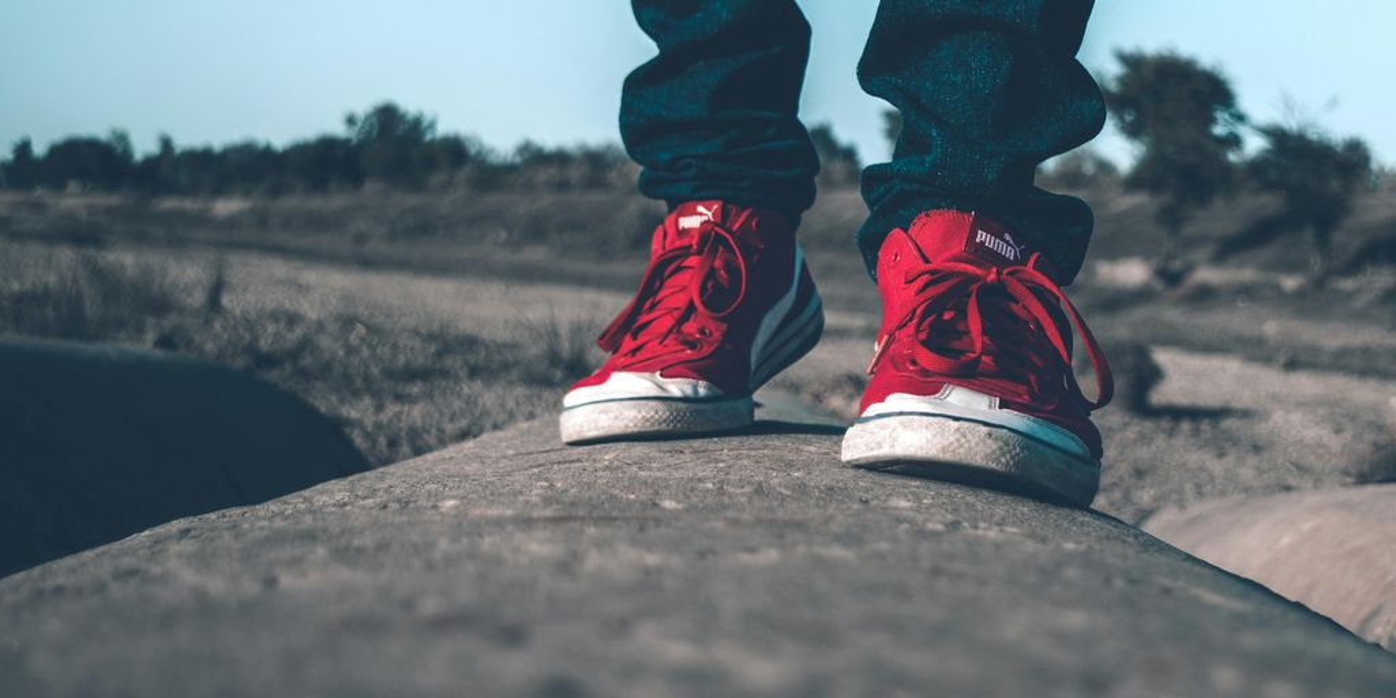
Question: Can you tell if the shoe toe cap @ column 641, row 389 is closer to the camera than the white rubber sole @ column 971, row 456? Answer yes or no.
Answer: No.

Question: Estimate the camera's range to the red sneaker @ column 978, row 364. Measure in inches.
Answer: ~28.9 in.

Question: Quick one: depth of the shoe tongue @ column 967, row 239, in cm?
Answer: ~77.3 cm.

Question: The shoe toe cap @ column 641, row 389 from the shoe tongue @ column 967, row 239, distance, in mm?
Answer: ~172 mm.

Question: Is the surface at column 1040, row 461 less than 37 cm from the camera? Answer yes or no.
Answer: No.

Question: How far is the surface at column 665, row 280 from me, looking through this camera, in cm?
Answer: ~88.6 cm.

